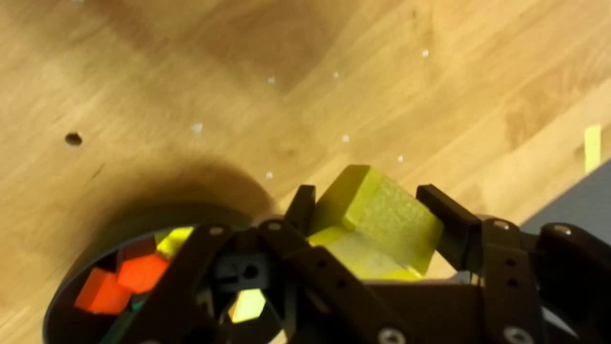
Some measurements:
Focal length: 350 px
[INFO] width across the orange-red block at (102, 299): 3.5 cm
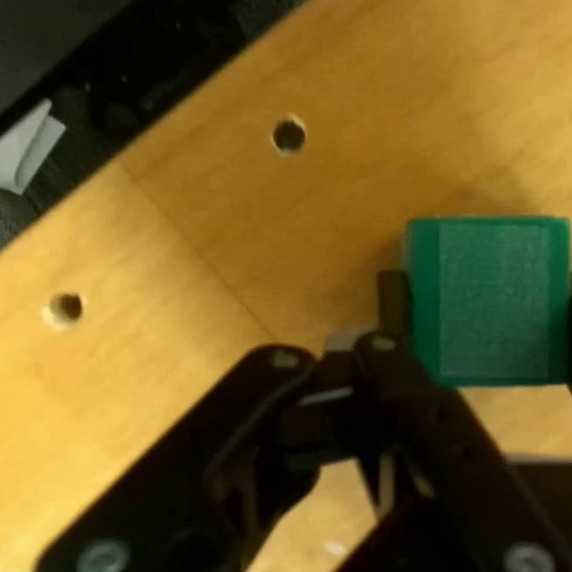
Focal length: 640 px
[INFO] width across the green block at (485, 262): 3.7 cm
